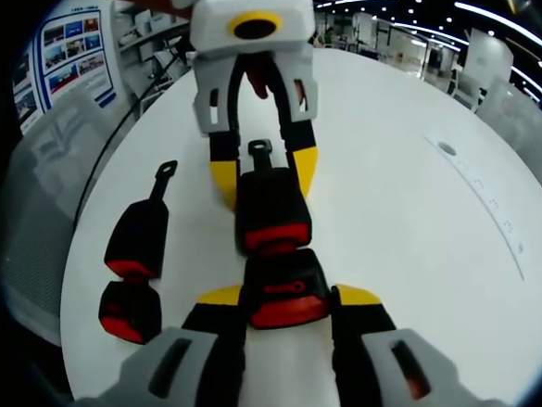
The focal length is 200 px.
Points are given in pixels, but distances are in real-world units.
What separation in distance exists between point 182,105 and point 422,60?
616.2cm

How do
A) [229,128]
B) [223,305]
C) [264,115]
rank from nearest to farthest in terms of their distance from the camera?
1. [223,305]
2. [229,128]
3. [264,115]

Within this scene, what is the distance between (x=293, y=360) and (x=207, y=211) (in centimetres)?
14.3

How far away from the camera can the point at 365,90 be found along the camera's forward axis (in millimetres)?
392

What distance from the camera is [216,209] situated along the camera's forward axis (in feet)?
0.580

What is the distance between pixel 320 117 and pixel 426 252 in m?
0.245

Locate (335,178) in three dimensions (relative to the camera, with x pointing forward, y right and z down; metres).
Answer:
(0.192, 0.066, -0.026)

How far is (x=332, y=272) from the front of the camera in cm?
13.1

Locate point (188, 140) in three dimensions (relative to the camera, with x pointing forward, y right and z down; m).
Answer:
(0.268, -0.126, -0.095)

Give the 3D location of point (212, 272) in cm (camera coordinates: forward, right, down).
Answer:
(13.9, -4.5, 5.2)

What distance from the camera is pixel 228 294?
0.303ft

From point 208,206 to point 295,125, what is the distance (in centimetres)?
10.7

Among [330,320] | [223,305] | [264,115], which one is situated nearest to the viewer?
[223,305]

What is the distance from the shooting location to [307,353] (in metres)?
0.096

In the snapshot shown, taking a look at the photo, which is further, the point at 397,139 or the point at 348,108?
the point at 348,108

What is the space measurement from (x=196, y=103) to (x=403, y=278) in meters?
0.207

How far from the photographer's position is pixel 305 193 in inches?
6.43

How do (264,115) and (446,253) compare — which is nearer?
(446,253)

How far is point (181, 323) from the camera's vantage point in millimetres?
112

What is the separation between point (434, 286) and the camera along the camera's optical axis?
107 millimetres

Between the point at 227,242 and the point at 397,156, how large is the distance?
0.745ft

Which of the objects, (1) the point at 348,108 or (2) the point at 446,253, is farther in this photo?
(1) the point at 348,108

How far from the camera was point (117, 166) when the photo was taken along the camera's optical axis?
0.255m
